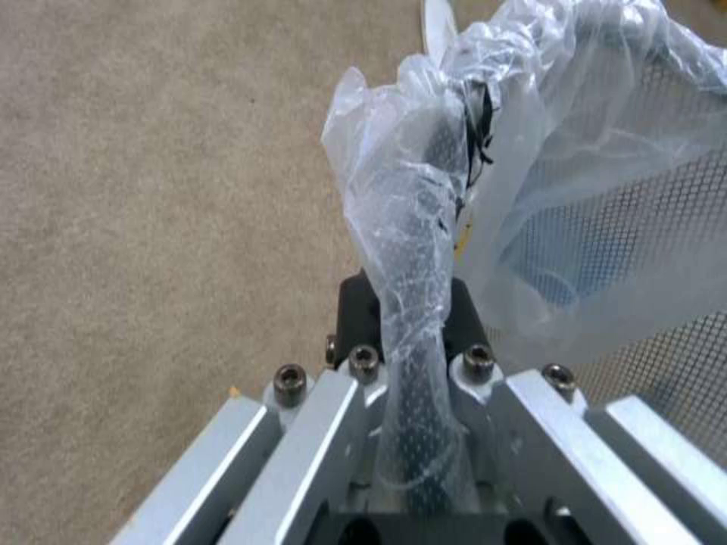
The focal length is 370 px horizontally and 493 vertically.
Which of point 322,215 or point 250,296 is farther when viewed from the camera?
point 322,215

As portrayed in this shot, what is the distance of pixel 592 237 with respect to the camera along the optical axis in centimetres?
19.3

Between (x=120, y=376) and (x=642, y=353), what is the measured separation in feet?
1.467

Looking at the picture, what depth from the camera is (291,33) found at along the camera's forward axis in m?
0.665

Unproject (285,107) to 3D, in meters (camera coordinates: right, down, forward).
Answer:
(-0.130, -0.202, 0.588)

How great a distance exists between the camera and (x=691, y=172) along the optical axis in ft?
0.537

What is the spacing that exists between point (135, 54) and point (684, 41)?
661 mm

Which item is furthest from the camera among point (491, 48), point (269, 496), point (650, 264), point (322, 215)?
point (322, 215)

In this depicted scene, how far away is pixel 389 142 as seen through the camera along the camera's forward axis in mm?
113

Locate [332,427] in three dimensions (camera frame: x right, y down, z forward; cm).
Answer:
(-0.7, 2.4, 7.8)

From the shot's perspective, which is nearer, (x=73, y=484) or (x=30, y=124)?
(x=73, y=484)

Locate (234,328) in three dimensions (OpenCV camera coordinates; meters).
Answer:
(-0.153, 0.046, 0.427)

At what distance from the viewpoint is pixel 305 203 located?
1.713 feet

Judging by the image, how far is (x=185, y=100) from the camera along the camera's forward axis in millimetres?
545

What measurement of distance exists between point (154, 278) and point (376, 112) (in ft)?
1.316

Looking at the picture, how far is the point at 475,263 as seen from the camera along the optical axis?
17.8 centimetres

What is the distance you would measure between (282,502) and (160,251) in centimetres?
44.7

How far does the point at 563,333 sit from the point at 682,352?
0.059 meters

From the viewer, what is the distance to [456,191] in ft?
0.362

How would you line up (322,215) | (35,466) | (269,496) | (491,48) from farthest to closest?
(322,215) → (35,466) → (491,48) → (269,496)

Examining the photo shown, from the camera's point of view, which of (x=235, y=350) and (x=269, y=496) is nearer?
(x=269, y=496)

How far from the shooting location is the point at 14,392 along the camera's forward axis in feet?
1.144

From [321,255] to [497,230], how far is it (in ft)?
1.141
